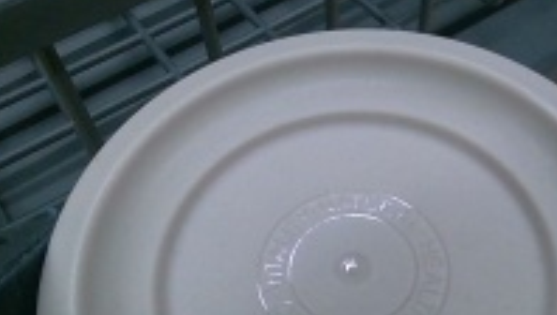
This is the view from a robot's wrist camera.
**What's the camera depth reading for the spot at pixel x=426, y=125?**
81 mm.

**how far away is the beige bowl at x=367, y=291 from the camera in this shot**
76 mm.

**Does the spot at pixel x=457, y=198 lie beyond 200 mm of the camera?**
No.

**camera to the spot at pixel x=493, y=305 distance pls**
71 mm.

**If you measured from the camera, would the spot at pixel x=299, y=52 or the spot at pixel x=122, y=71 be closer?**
The spot at pixel x=299, y=52.

